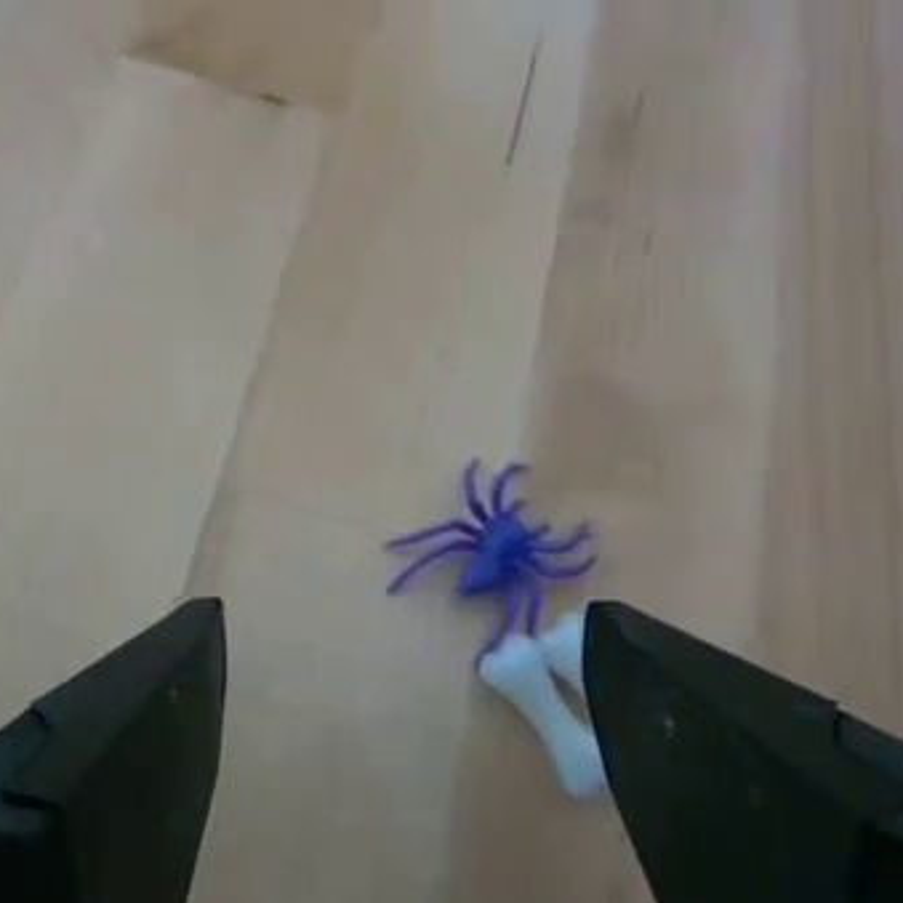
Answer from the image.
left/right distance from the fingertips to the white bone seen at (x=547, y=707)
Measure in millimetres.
right: 22
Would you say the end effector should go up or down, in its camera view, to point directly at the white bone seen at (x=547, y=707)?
down
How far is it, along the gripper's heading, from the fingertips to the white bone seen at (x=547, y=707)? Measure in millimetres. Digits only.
14
